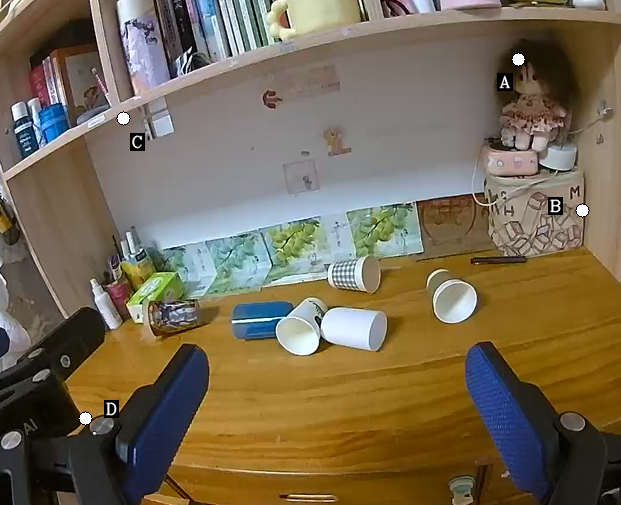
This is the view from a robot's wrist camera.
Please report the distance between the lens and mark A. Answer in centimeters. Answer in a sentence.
From the lens, mark A is about 53.1cm away.
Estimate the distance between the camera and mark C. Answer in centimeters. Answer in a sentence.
The distance between the camera and mark C comes out to 75.7cm.
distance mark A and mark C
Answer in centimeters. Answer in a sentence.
The real-world distance between mark A and mark C is approximately 86.9cm.
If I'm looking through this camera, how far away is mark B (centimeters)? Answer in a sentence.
The distance from the camera to mark B is 55.6cm.
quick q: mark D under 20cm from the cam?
No.
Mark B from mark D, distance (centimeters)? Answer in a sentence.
From mark B to mark D it is 100.3cm.
